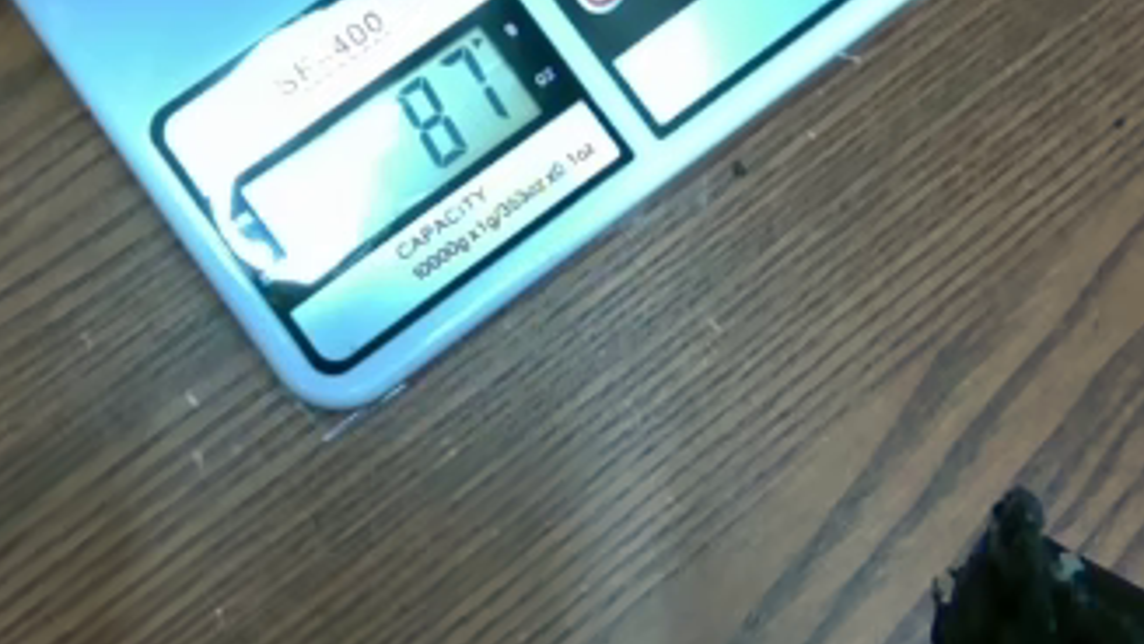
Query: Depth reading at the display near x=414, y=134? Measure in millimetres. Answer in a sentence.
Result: The z-distance from the camera to the display near x=414, y=134 is 202 mm.
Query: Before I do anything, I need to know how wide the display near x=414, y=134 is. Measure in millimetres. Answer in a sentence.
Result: The estimated width of the display near x=414, y=134 is 20 mm.
